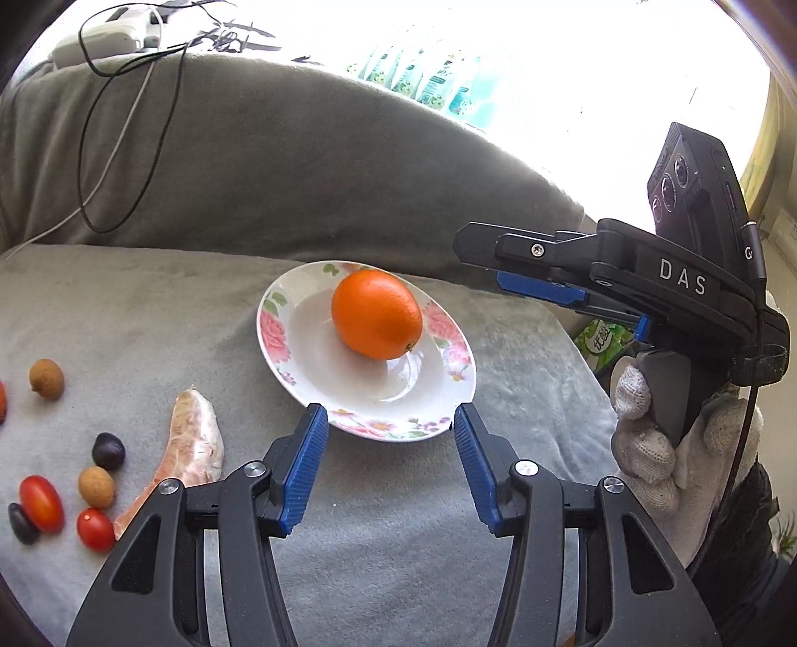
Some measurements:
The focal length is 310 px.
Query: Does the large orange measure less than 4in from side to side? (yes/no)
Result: Yes
